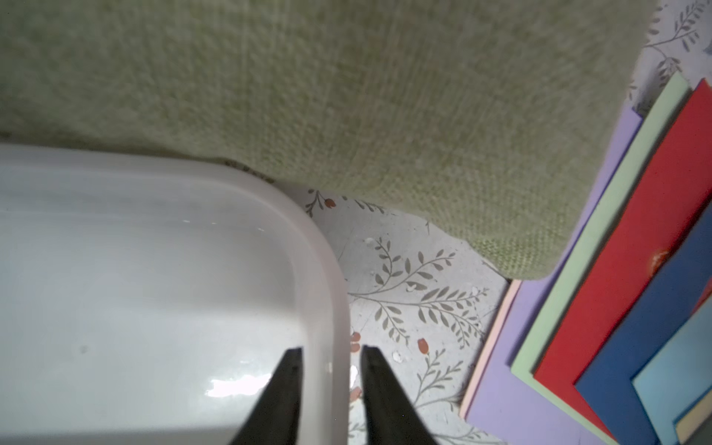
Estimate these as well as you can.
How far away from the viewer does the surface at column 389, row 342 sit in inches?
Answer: ~5.7 inches
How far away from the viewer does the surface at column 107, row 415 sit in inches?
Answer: ~4.9 inches
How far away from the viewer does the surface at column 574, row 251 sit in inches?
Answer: ~6.3 inches
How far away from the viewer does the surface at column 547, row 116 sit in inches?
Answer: ~2.4 inches
